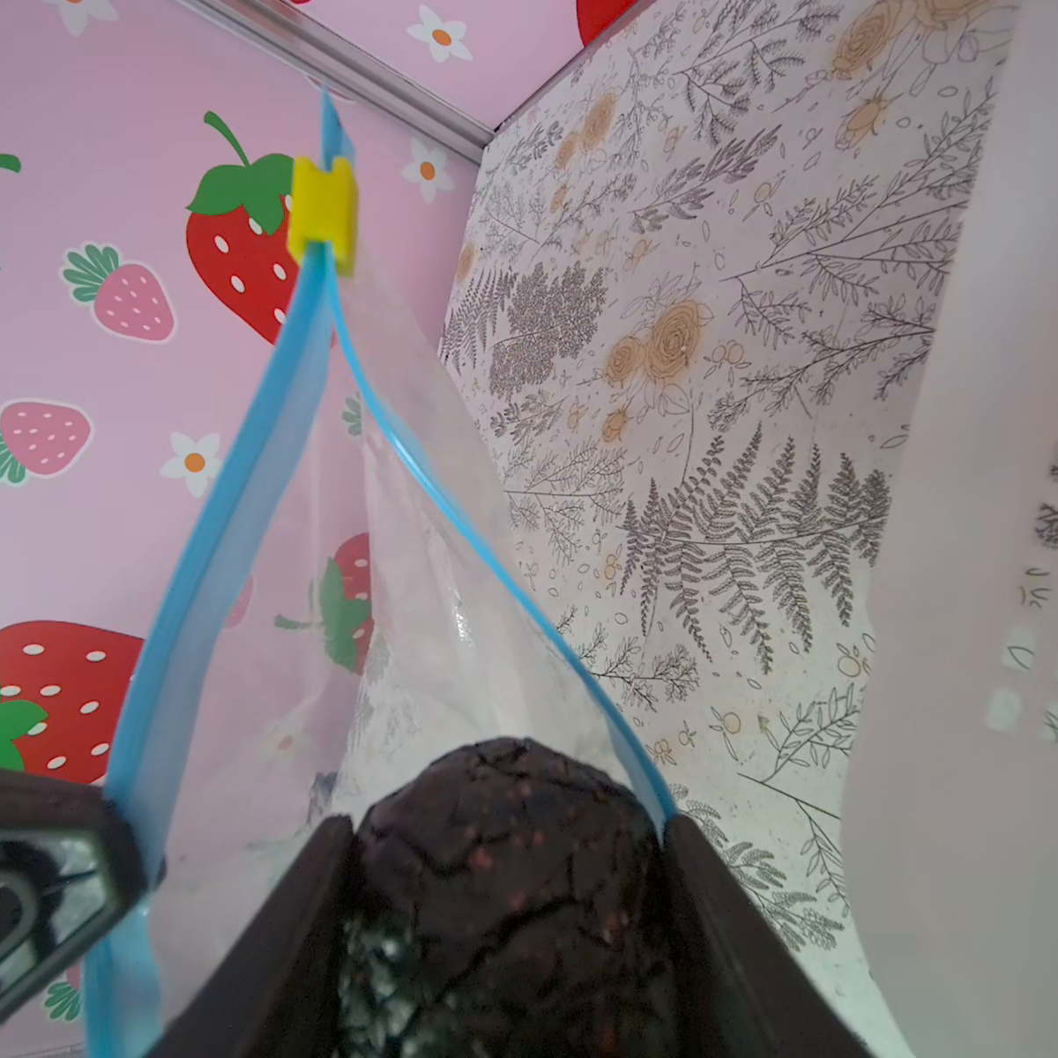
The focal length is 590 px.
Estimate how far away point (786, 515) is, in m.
0.25
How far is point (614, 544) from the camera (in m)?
0.34
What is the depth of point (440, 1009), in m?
0.06
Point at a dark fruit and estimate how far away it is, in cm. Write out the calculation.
Pixel: (506, 927)
Edges: (353, 898), (665, 898)
Size in pixels = 665 - 353 = 312 px
Physical size: about 3.9 cm
Depth = focal length * physical size / size in pixels = 590 * 3.9 / 312 = 7.4 cm
